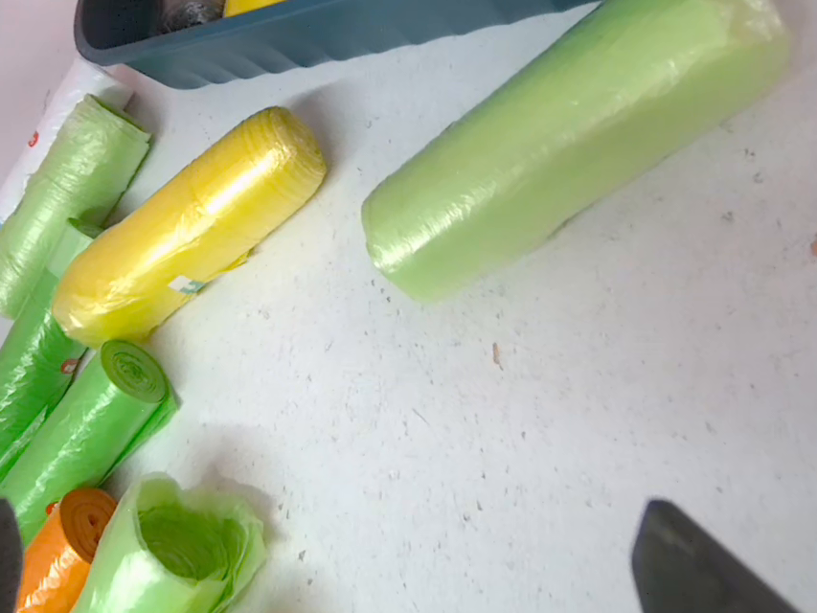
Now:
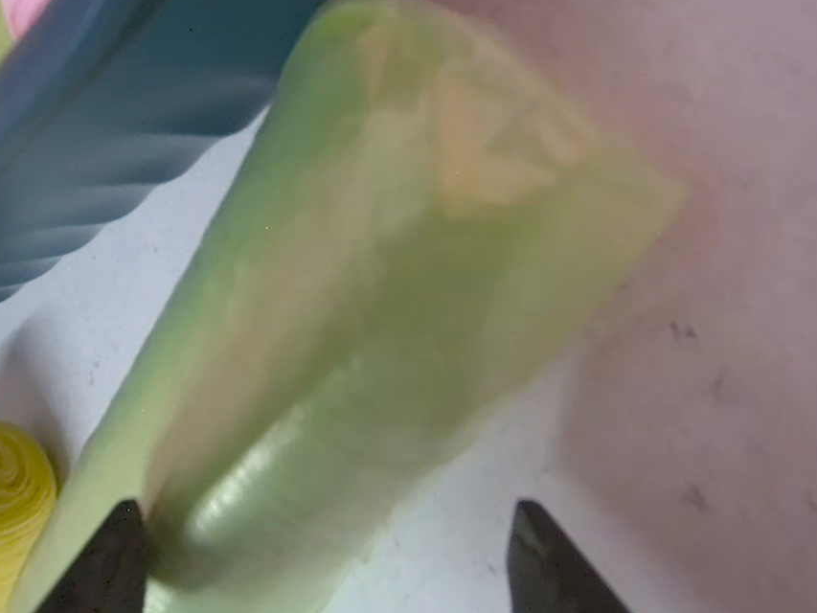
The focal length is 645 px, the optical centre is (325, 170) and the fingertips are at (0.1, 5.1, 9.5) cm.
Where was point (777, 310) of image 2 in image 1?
[793, 151]
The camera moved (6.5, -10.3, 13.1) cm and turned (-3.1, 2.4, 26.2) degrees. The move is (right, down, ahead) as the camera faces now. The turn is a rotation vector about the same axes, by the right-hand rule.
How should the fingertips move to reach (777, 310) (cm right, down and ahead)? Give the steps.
Match in image 1: (793, 151)
Lens distortion: small
With the camera's turn undone = (793, 151) rotated by (3.1, -2.4, -26.2) degrees = (696, -78)
Shift in y = -78 - 310 = -388 px
Pixels from centre = -78 - 170 = -248 px
Depth = (focal length * move down - pixels from centre * move ahead) / shift = (645 * (-10.3) - (-248) * 13.1) / (-388) = (-6643.5 - (-3248.8)) / (-388) = -3394.7 / (-388) = 8.7 cm
Right of the camera = (x - centre x) * depth / focal length = (777 - 325) * 8.7 / 645 = 6.1 cm
Down from the camera = (y - centre y) * depth / focal length = (310 - 170) * 8.7 / 645 = 1.9 cm
Offset = (right, down, depth) - fingertips = (6.1, 1.9, 8.7) - (0.1, 5.1, 9.5) = (6.0, -3.2, -0.8) cm
Is that point where the fingertips would close? no
